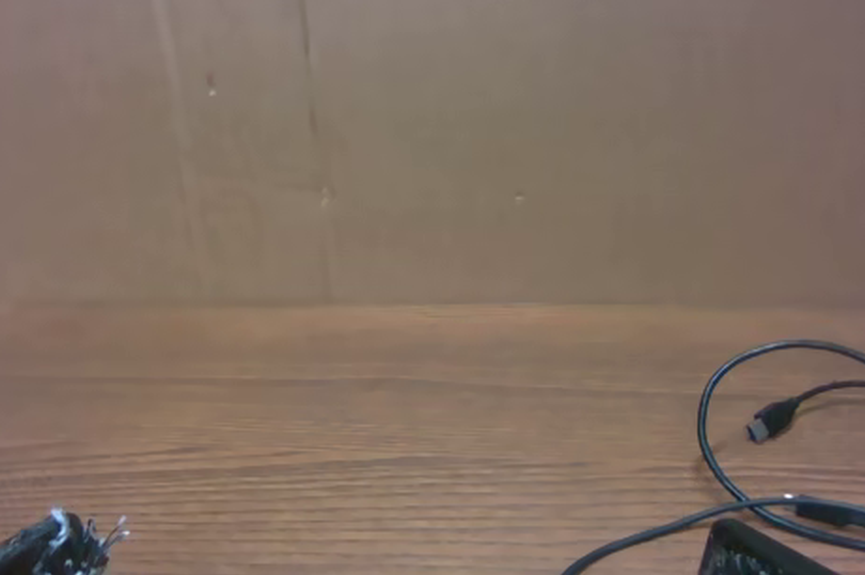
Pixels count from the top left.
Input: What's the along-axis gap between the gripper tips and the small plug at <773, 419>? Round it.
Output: Around 28 cm to go.
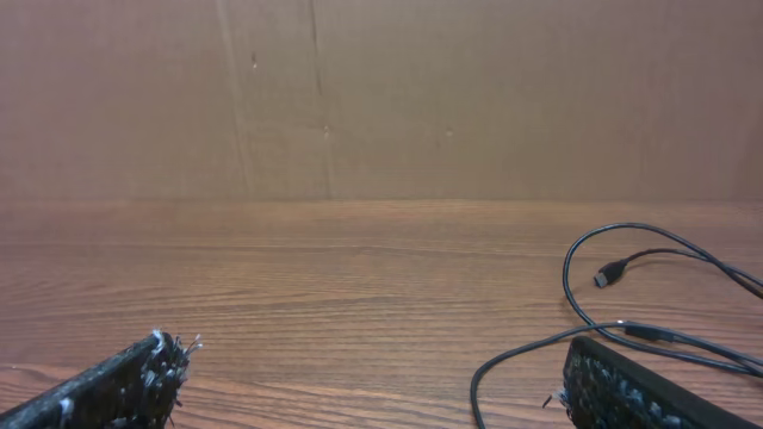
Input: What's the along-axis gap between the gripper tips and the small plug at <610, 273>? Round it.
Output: Around 28 cm to go.
